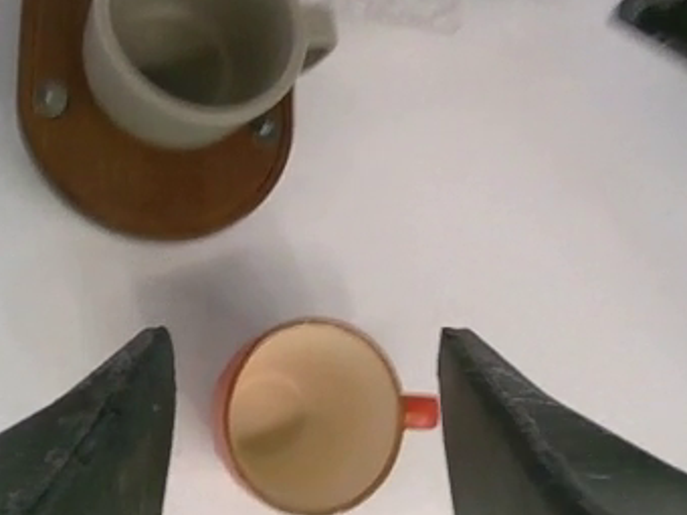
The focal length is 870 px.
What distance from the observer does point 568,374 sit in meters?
0.402

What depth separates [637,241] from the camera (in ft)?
1.420

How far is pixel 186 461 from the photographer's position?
1.054 feet

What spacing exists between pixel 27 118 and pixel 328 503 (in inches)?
6.46

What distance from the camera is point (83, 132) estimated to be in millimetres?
296

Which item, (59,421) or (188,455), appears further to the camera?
(188,455)

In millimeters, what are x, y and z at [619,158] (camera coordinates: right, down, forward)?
(137, -49, 436)

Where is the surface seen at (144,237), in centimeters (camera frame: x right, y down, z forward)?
(-7.0, -0.7, 30.2)

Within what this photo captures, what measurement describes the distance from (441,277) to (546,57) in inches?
5.06

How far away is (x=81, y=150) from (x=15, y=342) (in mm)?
72

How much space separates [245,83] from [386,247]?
10.7cm

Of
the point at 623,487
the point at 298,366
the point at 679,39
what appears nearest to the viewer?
the point at 623,487

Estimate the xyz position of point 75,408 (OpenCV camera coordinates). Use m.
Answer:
(-0.033, 0.019, 0.105)

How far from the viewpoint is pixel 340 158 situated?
1.207 feet

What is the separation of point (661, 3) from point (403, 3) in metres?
0.179

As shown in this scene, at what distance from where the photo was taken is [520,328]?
1.296 ft

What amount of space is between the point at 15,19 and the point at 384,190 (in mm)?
163

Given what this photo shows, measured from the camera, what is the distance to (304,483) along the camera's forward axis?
304 mm

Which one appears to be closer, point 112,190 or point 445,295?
point 112,190

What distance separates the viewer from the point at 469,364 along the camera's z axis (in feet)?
0.401

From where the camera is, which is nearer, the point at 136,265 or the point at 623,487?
the point at 623,487

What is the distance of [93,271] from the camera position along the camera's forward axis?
0.317 meters

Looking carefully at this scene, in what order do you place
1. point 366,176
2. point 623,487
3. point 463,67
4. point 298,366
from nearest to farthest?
point 623,487 < point 298,366 < point 366,176 < point 463,67
